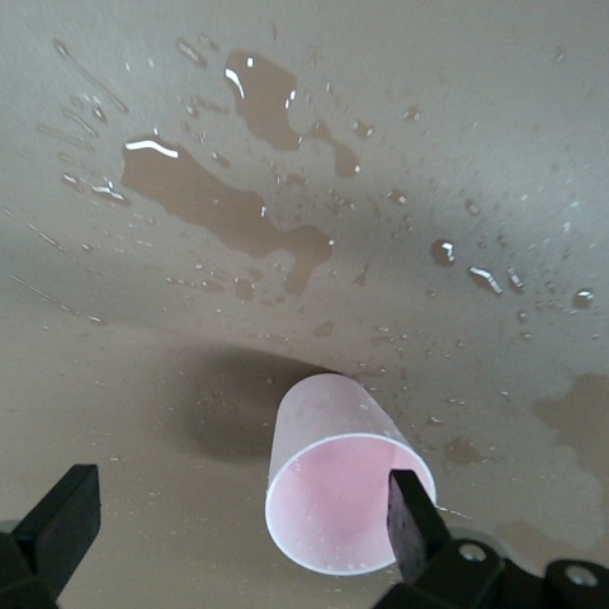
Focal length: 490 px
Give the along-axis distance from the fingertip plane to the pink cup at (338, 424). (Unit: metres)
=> about 0.055 metres
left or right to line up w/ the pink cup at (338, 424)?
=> right
